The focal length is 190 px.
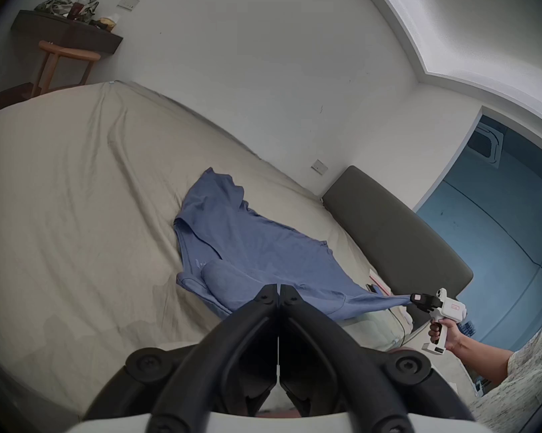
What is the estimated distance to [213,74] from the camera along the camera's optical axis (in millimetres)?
1022

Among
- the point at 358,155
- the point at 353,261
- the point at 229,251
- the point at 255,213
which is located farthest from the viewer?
the point at 358,155

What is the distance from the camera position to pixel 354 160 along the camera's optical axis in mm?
1769

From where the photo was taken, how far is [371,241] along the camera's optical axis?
1.289 m

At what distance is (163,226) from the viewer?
336 mm

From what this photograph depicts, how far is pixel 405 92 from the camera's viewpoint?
1388mm

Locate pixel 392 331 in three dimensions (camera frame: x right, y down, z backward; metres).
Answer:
(0.516, 0.510, -0.617)

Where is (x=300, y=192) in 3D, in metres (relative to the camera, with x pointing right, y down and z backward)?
(0.224, -0.181, -1.447)

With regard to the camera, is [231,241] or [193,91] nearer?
[231,241]

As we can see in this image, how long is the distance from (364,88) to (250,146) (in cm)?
116.3

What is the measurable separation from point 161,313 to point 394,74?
228.7 cm

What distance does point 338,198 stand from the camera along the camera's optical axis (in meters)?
1.711

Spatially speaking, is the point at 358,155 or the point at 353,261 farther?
the point at 358,155

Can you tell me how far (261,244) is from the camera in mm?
536

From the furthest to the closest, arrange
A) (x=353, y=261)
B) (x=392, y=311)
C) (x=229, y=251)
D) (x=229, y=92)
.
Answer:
(x=229, y=92)
(x=353, y=261)
(x=392, y=311)
(x=229, y=251)

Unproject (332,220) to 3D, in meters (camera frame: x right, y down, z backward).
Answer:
(0.498, 0.037, -1.480)

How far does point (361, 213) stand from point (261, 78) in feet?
4.307

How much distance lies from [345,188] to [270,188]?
3.230 ft

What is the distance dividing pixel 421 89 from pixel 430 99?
206mm

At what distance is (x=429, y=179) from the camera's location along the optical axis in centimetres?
111.2

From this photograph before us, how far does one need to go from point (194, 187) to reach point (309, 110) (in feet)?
4.154

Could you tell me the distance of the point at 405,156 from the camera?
1.335m

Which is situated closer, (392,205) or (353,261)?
(353,261)
